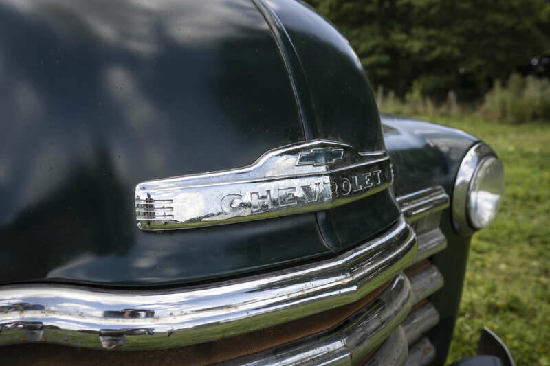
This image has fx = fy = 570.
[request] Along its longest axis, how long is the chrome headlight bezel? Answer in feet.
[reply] 0.7 ft
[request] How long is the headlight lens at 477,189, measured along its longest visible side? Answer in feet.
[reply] 0.7 ft
